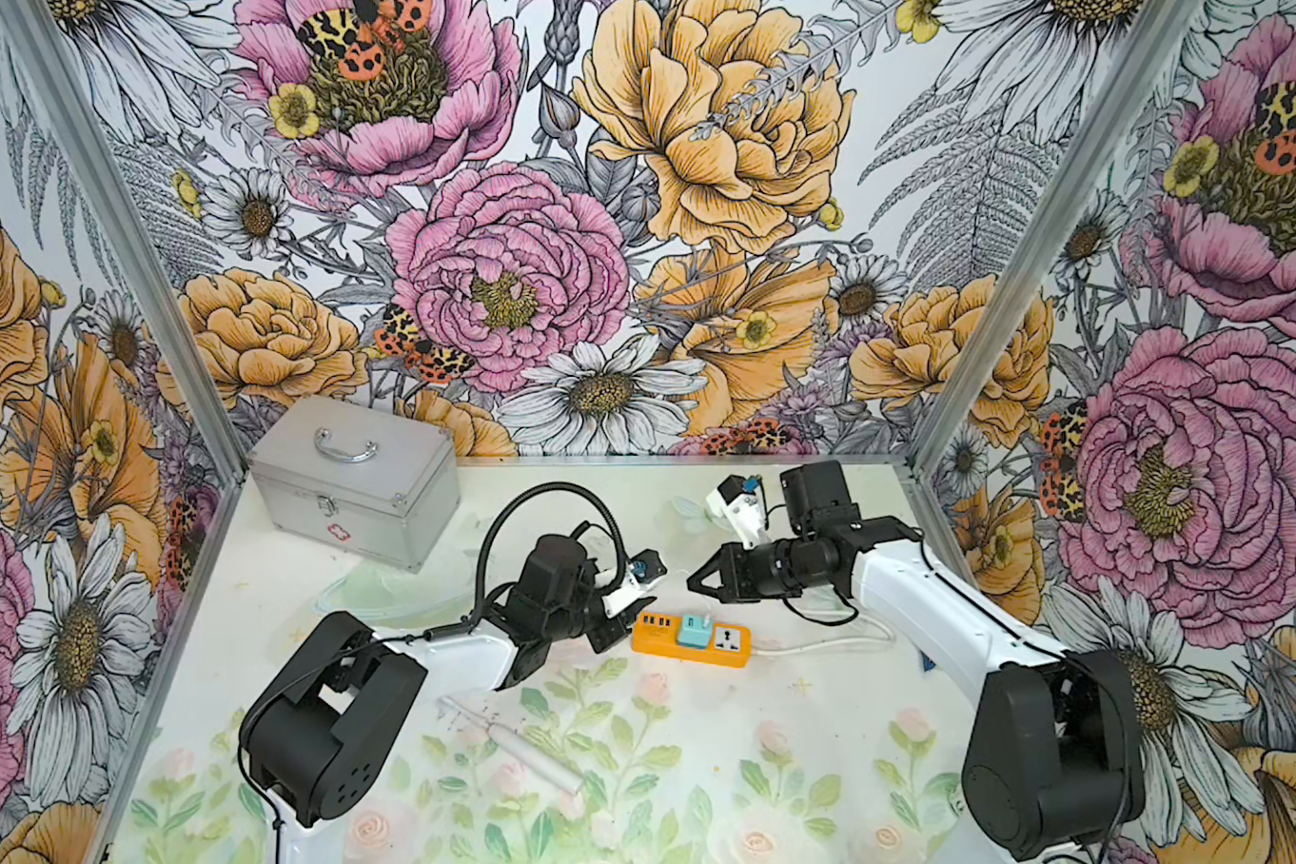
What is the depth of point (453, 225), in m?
0.95
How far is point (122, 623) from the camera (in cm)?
95.5
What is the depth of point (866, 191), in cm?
91.9
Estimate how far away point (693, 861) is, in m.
0.83
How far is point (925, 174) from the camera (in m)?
0.91
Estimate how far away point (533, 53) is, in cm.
81.0
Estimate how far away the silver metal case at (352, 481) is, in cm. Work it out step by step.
Real size ≈ 20.6 cm
Opposite edges: (341, 549), (364, 413)
Size in the image = √((364 − 341)² + (549 − 413)²) = 138 px
Focal length ≈ 720 px
Depth = focal length × real size / size in the image = 720 × 20.6 / 138 = 107.5 cm
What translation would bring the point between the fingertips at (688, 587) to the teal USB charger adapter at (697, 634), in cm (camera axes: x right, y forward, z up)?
2.1, 5.2, -6.5
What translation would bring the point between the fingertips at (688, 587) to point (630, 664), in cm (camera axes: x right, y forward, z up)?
-6.1, 9.7, -11.4
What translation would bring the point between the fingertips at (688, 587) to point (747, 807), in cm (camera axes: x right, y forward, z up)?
6.6, -2.4, -26.3
